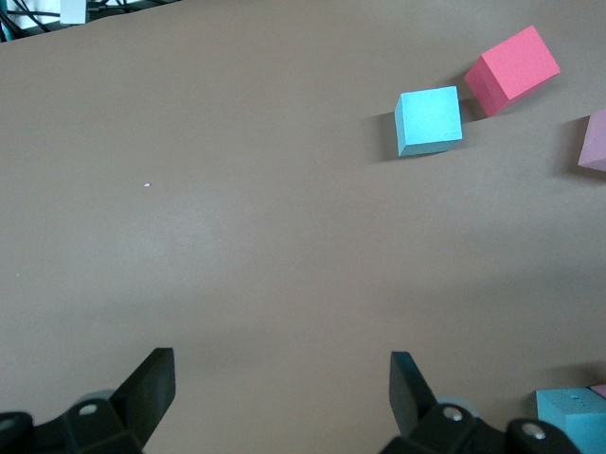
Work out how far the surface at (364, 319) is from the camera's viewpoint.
Relative to the camera, the surface at (364, 319) sits at a depth of 468 mm.

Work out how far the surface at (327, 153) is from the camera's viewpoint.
Relative to the camera, the surface at (327, 153) sits at a depth of 475 mm.

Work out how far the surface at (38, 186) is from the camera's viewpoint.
Relative to the camera, the surface at (38, 186) sits at a depth of 522 mm.

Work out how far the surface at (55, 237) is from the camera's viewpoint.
Relative to the camera, the surface at (55, 237) sits at a depth of 518 mm.

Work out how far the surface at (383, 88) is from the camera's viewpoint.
Relative to the camera, the surface at (383, 88) sits at a depth of 467 mm.

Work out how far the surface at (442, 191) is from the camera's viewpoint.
Relative to the camera, the surface at (442, 191) sits at a depth of 458 mm.

